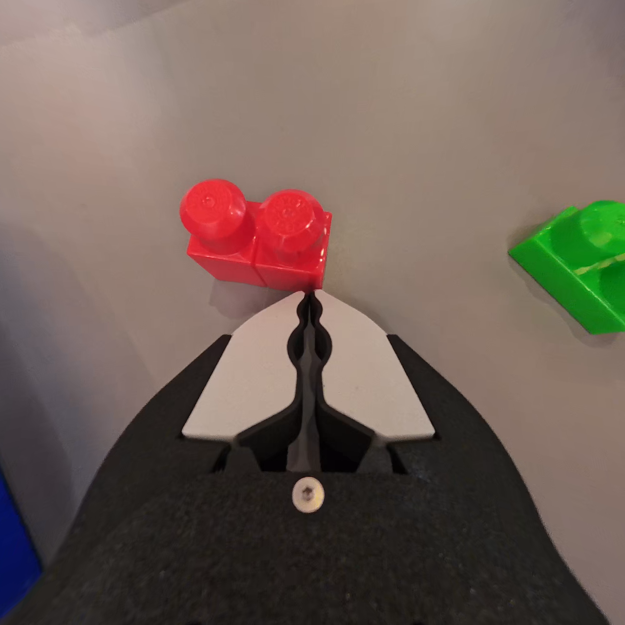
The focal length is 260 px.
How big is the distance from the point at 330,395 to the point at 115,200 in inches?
7.33

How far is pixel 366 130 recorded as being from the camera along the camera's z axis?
0.17 m

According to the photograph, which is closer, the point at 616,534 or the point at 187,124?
the point at 616,534

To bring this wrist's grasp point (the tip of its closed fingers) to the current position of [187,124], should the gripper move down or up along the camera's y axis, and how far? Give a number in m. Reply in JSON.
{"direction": "up", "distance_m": 0.117}

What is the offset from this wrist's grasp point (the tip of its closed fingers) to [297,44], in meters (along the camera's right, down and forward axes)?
(-0.010, -0.182, 0.044)

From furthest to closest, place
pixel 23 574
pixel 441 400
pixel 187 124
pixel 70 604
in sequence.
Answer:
1. pixel 187 124
2. pixel 23 574
3. pixel 441 400
4. pixel 70 604

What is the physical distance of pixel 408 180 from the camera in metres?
0.17

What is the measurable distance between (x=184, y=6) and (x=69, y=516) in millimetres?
339

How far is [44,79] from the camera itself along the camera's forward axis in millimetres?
184

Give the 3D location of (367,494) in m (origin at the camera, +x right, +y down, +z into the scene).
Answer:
(0.010, 0.034, 0.049)

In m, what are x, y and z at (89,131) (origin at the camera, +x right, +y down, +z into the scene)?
(-0.150, -0.122, 0.176)

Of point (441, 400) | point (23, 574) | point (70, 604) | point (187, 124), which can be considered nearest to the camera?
point (70, 604)

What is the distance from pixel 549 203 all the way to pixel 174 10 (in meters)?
0.29

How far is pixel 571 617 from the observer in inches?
1.53

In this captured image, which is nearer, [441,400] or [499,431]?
[441,400]

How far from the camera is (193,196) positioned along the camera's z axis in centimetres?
10.2

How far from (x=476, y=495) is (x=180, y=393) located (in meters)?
0.07

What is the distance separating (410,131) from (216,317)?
0.567 feet

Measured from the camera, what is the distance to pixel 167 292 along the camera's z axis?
15.5cm

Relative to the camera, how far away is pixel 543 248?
13.7cm

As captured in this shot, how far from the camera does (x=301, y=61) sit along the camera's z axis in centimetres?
18.4

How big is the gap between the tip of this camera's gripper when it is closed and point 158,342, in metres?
0.09

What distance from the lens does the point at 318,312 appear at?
0.11 meters

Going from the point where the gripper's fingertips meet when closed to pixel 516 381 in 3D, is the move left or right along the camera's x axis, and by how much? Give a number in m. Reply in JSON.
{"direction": "right", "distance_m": 0.112}

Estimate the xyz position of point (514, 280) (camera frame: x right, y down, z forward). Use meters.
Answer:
(0.118, -0.019, 0.153)

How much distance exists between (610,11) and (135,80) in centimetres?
34.1

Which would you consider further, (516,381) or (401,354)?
(516,381)
